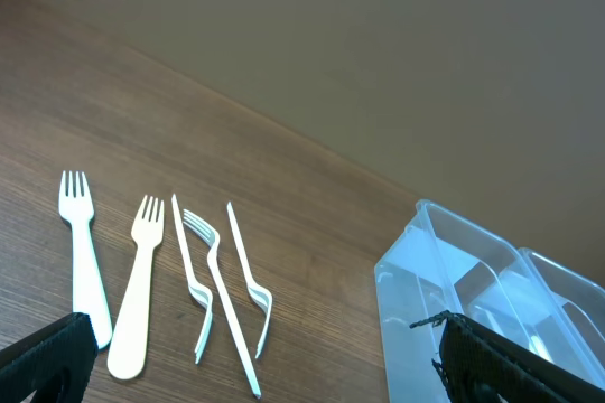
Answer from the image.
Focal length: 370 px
need to line the fingers up with the white plastic fork at 199,291, which way, left or right?
Answer:
left
I need the approach-axis distance from the fingertips to the utensil at 128,348. A rough figure will do.
Answer:
4 inches
Is the utensil at 128,348 leftward or rightward of the gripper?
Answer:
left
